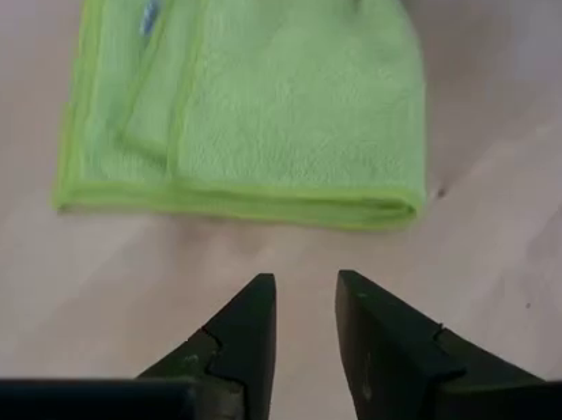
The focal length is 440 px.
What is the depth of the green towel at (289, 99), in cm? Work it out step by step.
Physical span: about 16.8 cm
Edges: (71, 99), (423, 99)
Span in the image = 423 - 71 = 352 px
Depth = focal length * physical span / span in the image = 440 * 16.8 / 352 = 21.0 cm
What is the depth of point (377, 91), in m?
0.217
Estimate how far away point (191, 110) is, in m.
0.204
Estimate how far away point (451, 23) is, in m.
0.228
